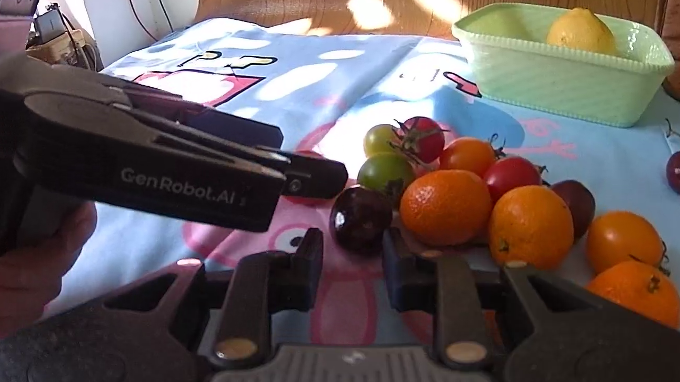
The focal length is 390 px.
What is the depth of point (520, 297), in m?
0.072
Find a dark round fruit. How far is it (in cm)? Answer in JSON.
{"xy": [363, 220], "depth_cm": 15.7}
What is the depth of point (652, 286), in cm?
9.4
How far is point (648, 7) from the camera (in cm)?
32.8
